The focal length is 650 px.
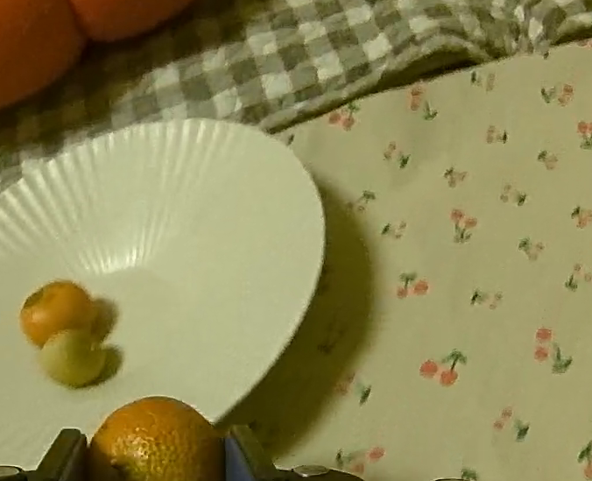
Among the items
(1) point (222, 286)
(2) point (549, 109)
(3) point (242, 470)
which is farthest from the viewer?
(2) point (549, 109)

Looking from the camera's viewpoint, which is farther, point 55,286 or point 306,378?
point 55,286

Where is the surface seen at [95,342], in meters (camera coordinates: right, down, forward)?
(-0.087, 0.044, 0.272)

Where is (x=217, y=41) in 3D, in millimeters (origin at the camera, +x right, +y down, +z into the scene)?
(-44, -121, 384)

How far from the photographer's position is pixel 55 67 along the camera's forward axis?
1.157ft

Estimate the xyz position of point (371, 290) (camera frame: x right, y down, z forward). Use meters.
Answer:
(0.033, 0.021, 0.280)

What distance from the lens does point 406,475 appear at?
0.705 ft

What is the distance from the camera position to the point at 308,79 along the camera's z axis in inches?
14.12

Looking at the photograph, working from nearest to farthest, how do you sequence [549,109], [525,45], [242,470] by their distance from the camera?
1. [242,470]
2. [549,109]
3. [525,45]

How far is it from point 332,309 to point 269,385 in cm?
4.3

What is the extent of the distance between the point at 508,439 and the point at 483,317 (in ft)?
0.179

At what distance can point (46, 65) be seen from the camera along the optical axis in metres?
0.348

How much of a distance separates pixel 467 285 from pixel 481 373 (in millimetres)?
44

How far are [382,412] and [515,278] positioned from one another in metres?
0.081

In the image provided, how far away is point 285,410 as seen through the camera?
0.248m

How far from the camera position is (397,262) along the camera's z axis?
0.286 m

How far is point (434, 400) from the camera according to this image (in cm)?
23.3

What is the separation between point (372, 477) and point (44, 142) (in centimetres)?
27.6

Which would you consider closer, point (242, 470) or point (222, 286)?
point (242, 470)

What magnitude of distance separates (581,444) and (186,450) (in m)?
0.148

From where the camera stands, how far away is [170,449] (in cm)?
12.6

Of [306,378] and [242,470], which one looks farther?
[306,378]

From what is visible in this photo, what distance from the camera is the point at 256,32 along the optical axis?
0.381m
